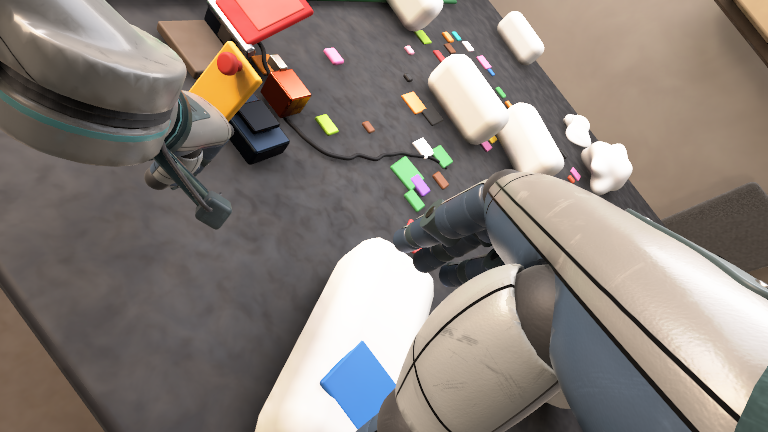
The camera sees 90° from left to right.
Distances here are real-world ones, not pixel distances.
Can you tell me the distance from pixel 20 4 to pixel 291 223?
1.382ft

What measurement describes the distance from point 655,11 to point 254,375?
2.654 m

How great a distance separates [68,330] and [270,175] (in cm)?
31.0

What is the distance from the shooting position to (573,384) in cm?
6.4

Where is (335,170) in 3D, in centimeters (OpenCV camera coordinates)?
(-8.6, -8.0, 67.9)

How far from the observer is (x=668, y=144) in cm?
229.5

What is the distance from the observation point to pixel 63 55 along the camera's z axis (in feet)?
0.548

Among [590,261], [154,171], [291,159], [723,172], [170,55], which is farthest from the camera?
[723,172]

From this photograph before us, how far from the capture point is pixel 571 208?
88mm

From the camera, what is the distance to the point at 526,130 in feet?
3.431

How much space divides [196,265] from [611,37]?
8.550 feet

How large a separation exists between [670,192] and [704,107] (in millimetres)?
521

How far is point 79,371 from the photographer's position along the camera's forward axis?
1.178 ft

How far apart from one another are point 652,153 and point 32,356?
295.0cm

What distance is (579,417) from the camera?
2.49 inches

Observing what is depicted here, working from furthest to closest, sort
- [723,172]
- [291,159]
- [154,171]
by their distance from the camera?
[723,172], [291,159], [154,171]

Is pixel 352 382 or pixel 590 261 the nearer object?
pixel 590 261

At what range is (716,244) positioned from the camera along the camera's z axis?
2234 mm

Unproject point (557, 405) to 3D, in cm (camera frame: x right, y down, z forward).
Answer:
(30.3, 33.0, 67.0)

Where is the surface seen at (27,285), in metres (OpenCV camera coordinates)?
(-0.339, 0.066, 0.365)

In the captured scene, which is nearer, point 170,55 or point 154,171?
point 170,55

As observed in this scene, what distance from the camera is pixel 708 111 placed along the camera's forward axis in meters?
2.134

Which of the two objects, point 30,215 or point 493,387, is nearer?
point 493,387
